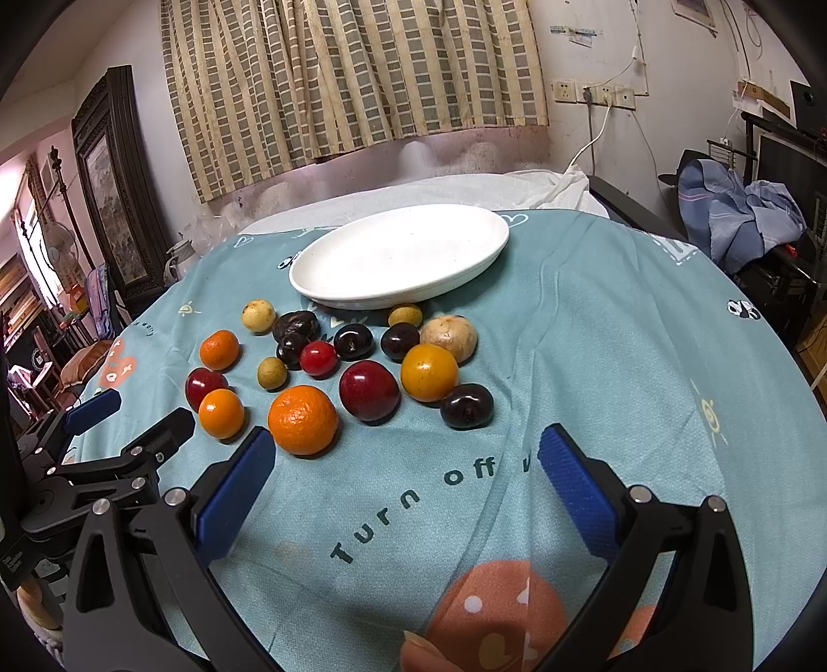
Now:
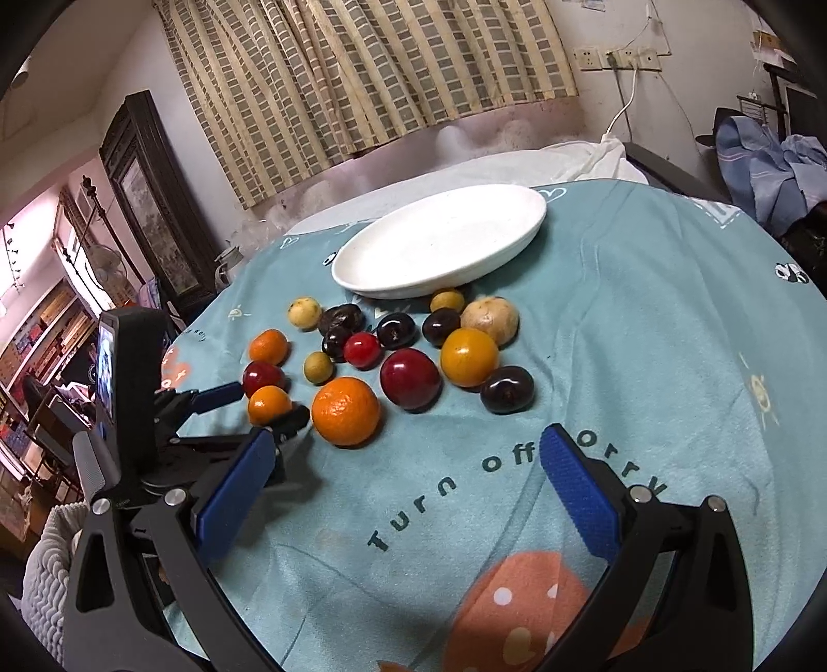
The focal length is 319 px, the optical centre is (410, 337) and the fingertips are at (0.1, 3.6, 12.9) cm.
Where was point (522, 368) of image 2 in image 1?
[482, 386]
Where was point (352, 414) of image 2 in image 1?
[312, 423]
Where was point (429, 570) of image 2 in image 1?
[397, 582]
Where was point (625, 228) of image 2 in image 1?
[584, 258]
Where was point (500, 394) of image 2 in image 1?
[460, 410]
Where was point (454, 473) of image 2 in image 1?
[416, 486]
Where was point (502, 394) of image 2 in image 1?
[463, 410]
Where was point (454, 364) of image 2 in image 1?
[416, 379]
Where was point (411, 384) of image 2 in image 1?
[371, 396]
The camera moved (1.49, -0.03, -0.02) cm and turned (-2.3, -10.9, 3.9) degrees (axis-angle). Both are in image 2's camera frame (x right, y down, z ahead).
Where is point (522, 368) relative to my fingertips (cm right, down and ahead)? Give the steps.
In image 1: (482, 386)
Lens distortion: too large to triangulate
Depth by eye ~ 17.4 cm
Right of the camera ~ 6.5 cm
Down from the camera ~ 1.8 cm
From the fingertips = (right, down, depth) - fingertips = (6.5, 1.8, 17.4) - (0.1, 3.6, 12.9) = (6.4, -1.8, 4.5) cm
Would closing now pinch that exact spot? no
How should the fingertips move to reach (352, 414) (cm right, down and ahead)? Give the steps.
In image 1: (312, 423)
Lens distortion: too large to triangulate
Depth by eye ~ 18.7 cm
Right of the camera = (x - centre x) * depth / focal length = (352 - 410) * 18.7 / 319 = -3.4 cm
Down from the camera = (y - centre y) * depth / focal length = (414 - 337) * 18.7 / 319 = 4.5 cm
From the fingertips = (right, down, depth) - fingertips = (-3.4, 4.5, 18.7) - (0.1, 3.6, 12.9) = (-3.5, 0.9, 5.8) cm
Would closing now pinch that exact spot? no
